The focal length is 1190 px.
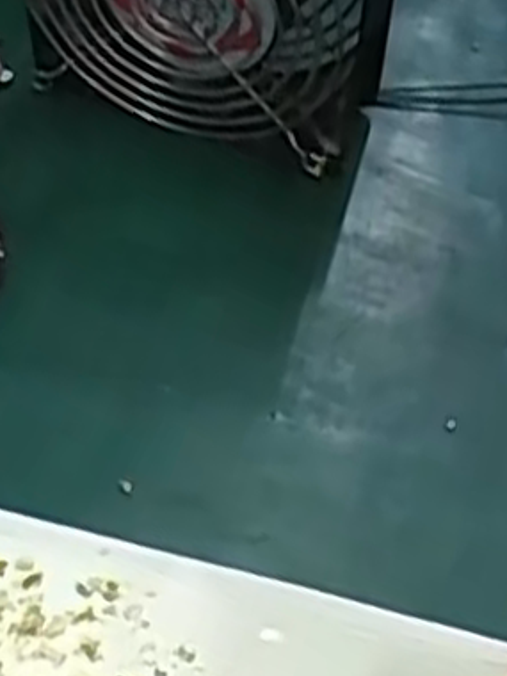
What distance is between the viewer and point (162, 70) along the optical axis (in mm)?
405

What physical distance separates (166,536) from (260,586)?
32 mm

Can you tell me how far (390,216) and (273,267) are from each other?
46 millimetres

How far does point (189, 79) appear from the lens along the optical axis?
404 mm

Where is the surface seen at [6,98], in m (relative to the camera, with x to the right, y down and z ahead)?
(-0.089, -0.086, 0.430)

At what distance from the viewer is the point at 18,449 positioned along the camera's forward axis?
1.147ft

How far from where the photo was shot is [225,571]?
0.332 metres

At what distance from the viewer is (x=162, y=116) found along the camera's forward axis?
1.382 ft

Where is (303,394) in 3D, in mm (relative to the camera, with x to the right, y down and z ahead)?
(15, 17, 368)

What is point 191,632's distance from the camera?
0.320m

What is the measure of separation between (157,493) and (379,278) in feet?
0.355

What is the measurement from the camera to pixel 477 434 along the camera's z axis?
1.182 feet

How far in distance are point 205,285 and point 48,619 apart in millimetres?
125

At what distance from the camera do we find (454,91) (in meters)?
0.448

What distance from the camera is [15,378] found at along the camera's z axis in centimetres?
36.5

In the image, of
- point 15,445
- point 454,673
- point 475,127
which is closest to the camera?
point 454,673

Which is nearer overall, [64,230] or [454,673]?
[454,673]

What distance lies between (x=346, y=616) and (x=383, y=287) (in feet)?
0.386

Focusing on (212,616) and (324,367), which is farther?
(324,367)

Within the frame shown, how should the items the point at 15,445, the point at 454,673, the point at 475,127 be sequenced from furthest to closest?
the point at 475,127, the point at 15,445, the point at 454,673

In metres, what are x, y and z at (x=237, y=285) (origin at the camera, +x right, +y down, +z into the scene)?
(-0.005, -0.017, 0.394)

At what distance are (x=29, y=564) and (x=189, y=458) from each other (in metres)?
0.057

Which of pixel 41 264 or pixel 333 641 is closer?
pixel 333 641
